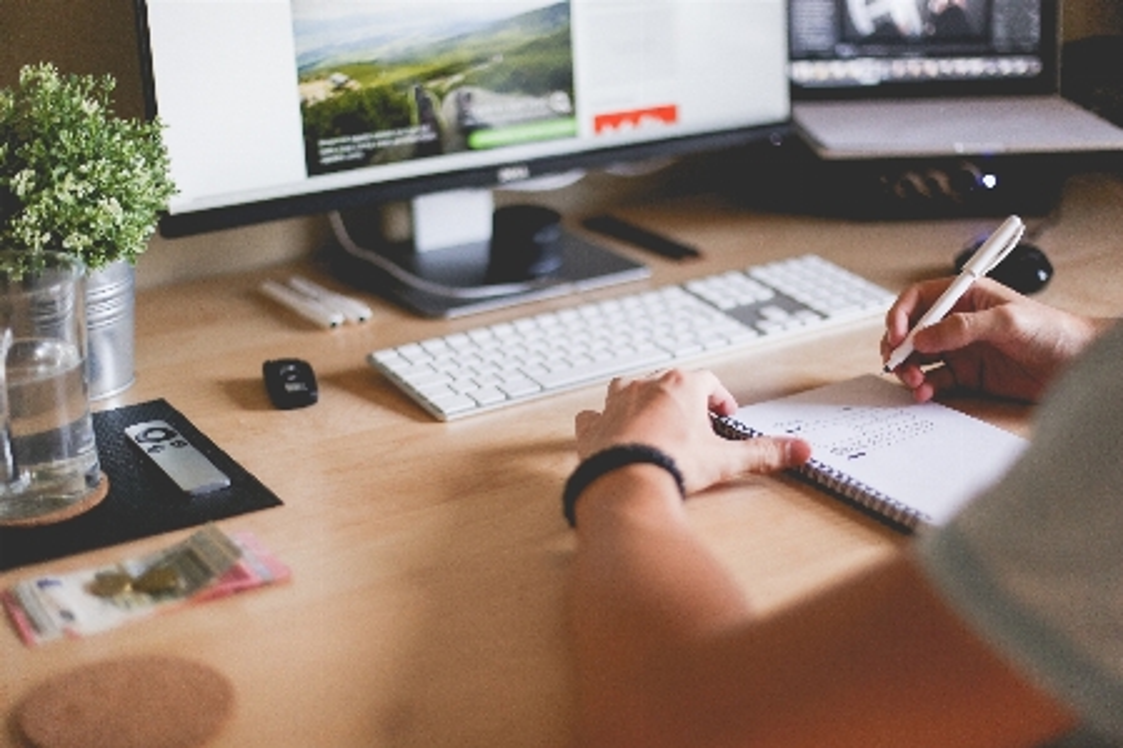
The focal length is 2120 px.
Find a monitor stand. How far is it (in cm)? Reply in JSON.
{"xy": [463, 268], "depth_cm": 159.1}
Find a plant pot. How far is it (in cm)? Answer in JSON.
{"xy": [111, 328], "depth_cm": 138.1}
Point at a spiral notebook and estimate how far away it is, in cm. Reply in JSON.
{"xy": [886, 449], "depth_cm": 127.7}
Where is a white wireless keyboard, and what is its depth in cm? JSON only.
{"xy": [629, 336], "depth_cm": 145.6}
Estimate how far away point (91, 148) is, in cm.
130.0
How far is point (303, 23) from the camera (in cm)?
145.6
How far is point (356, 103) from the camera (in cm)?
148.6
